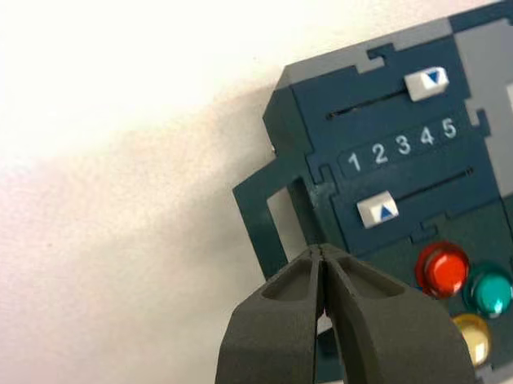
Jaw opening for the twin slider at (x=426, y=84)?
1.5 centimeters
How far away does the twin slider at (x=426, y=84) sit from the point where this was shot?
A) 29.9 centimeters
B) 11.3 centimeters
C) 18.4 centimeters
C
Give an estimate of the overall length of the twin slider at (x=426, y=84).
2.1 centimeters
